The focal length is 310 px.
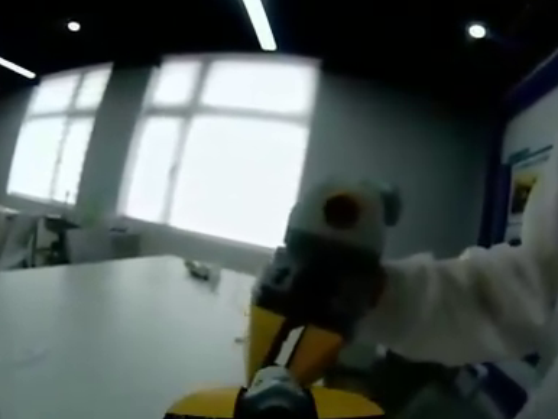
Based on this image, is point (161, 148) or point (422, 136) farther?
point (161, 148)

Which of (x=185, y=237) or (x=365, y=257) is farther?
(x=185, y=237)

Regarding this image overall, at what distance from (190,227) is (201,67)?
1.567m

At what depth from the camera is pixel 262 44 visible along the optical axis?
7.314 feet

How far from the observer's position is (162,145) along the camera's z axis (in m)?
2.707

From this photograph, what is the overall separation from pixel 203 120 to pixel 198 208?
811 millimetres

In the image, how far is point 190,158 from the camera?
265.6cm

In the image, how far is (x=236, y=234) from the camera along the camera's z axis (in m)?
2.551

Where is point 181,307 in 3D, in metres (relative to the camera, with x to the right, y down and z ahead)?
(-0.359, 0.351, 1.040)

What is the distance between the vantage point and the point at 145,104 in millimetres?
2746

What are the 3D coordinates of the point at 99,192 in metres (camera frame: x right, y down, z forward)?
(-1.805, -0.217, 2.712)

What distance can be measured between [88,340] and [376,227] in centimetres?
70.6

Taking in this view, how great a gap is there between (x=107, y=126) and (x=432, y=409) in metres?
3.374

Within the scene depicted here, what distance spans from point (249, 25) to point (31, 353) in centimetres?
291.0

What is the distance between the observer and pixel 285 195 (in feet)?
8.236

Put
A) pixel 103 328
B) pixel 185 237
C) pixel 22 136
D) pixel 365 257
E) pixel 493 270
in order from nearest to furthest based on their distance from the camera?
pixel 365 257
pixel 493 270
pixel 103 328
pixel 185 237
pixel 22 136

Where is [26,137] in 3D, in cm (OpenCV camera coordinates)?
(-332.7, -109.7, 298.6)

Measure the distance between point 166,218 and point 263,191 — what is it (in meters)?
0.921

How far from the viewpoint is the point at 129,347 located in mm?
618

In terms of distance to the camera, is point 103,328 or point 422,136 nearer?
point 103,328

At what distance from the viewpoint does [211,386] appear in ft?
1.798

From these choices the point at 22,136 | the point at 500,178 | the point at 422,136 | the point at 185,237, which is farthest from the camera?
the point at 22,136

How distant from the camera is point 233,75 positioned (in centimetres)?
265.5
